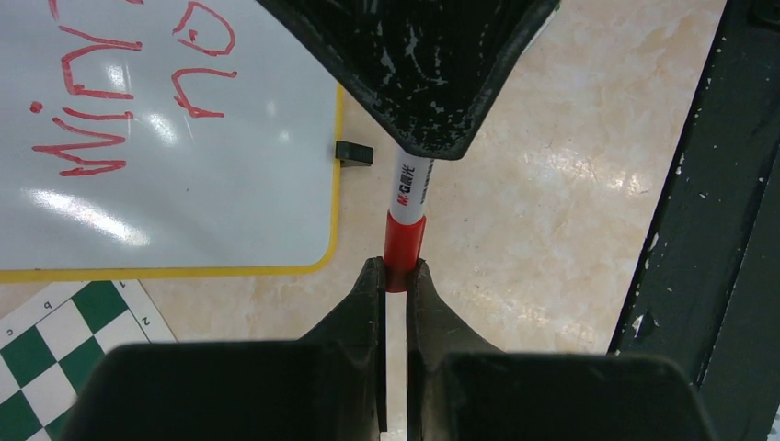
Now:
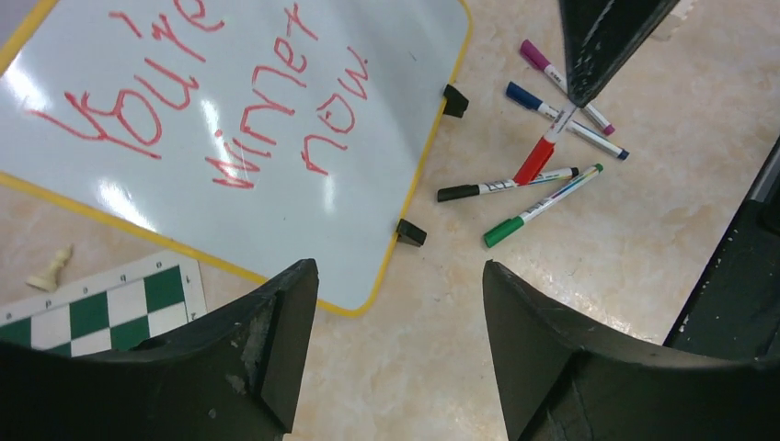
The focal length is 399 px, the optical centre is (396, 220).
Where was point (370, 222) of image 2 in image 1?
[301, 157]
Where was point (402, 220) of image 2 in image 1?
[339, 143]
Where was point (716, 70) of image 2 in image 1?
out of view
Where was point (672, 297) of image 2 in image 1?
[664, 138]
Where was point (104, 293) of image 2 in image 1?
[33, 328]
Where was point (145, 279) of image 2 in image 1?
[74, 299]
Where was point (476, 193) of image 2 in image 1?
hidden
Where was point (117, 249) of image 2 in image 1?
hidden
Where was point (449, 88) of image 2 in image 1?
out of view
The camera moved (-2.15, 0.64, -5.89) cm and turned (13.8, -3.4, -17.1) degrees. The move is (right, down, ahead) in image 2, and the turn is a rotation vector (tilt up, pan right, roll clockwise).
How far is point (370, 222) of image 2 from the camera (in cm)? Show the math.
Same point in image 1: (301, 157)
Lens distortion: small
Corrected for the turn = (301, 157) rotated by (-13.8, 3.4, 17.1) degrees = (335, 231)
Disparity in x = 335 - 370 = -35 px
Pixels from centre = 335 - 396 = -61 px
Depth = (focal length · move right - pixels from centre · move ahead) / disparity = (399 · (-2.15) - (-61) · (-5.89)) / (-35) = (-857.85 - 359.29) / (-35) = -1217.14 / (-35) = 34.8 cm
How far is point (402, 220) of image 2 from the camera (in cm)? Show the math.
Same point in image 1: (339, 143)
Lens distortion: small
Corrected for the turn = (339, 143) rotated by (-13.8, 3.4, 17.1) degrees = (374, 229)
Disparity in x = 374 - 402 = -28 px
Pixels from centre = 374 - 396 = -22 px
Depth = (focal length · move right - pixels from centre · move ahead) / disparity = (399 · (-2.15) - (-22) · (-5.89)) / (-28) = (-857.85 - 129.58) / (-28) = -987.43 / (-28) = 35.3 cm
